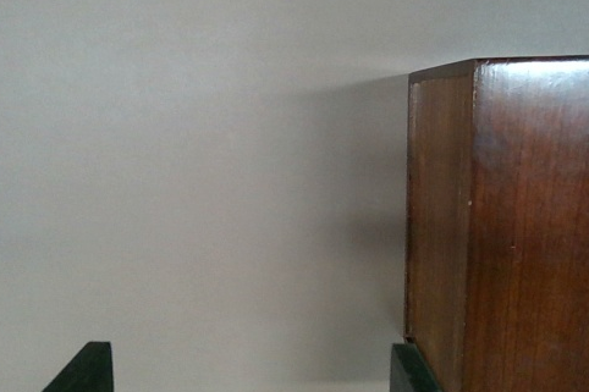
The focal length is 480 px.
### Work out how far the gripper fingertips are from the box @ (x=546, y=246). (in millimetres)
Measured at the fingertips, my distance to the box is 317 mm.

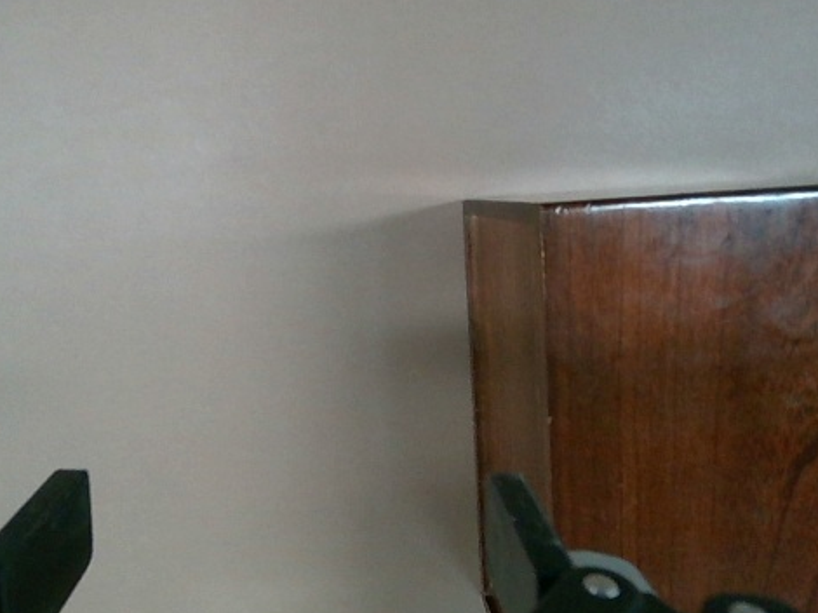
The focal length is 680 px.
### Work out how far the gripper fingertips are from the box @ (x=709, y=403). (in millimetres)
Measured at the fingertips, my distance to the box @ (x=709, y=403) is 281 mm.

